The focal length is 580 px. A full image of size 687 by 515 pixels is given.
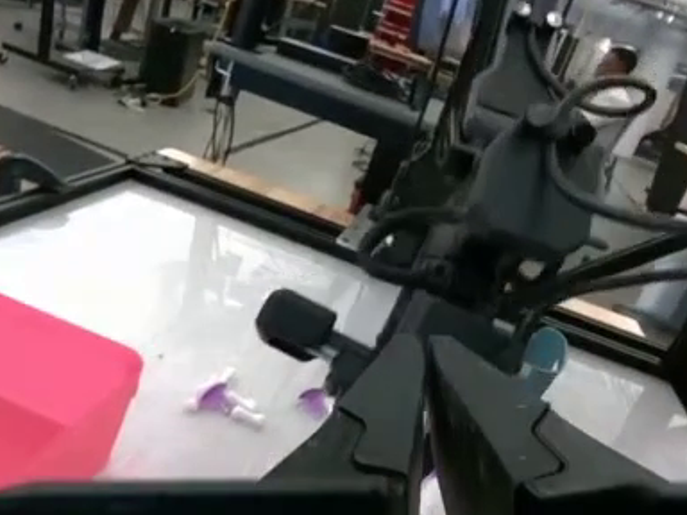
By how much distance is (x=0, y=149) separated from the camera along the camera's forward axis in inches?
112.82

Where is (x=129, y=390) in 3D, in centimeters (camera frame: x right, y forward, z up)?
(-12.0, 33.2, -7.5)

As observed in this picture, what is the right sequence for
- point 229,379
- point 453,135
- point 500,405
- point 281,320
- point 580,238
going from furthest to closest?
point 229,379 → point 453,135 → point 281,320 → point 580,238 → point 500,405

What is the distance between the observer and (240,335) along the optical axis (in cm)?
51.1

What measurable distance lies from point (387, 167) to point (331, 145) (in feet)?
11.522

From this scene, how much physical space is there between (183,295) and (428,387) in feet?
1.571

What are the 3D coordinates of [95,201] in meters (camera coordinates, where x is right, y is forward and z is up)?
(-0.278, 0.666, 0.063)

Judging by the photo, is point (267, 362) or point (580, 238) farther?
point (267, 362)

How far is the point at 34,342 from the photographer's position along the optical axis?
356mm

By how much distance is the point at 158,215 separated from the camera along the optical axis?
68.1 centimetres

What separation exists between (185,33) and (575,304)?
412.6cm

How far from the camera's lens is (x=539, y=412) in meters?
0.072

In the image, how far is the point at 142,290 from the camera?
528 millimetres

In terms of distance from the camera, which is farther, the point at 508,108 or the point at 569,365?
the point at 569,365

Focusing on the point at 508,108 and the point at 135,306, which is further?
the point at 135,306

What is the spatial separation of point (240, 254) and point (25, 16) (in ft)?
18.761

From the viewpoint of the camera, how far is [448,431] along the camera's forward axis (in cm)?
8.6

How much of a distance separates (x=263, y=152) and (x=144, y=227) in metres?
3.331

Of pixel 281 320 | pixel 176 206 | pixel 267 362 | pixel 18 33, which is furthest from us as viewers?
pixel 18 33

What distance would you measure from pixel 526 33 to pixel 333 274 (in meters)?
0.351

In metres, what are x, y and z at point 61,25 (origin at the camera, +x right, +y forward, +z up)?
(-2.203, 4.630, 1.815)

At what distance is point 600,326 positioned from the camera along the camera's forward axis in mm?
729

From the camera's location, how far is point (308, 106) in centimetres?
105.2
